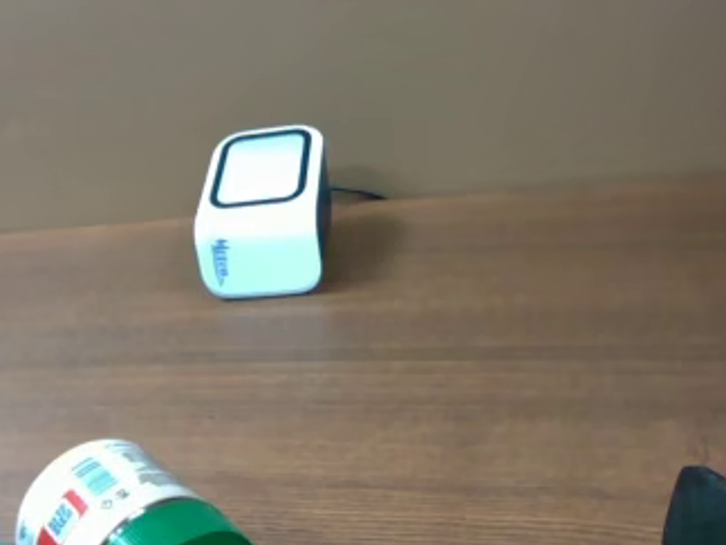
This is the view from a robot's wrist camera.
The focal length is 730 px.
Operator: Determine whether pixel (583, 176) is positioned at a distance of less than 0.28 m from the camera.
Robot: No
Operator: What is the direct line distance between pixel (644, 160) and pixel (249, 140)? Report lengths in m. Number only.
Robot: 0.315
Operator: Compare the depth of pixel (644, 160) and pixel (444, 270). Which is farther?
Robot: pixel (644, 160)
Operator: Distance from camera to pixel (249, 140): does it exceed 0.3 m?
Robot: Yes
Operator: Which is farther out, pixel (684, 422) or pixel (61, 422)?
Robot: pixel (61, 422)
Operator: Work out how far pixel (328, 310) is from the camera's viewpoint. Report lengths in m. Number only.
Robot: 0.492
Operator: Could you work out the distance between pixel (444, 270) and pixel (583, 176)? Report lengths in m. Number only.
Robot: 0.173
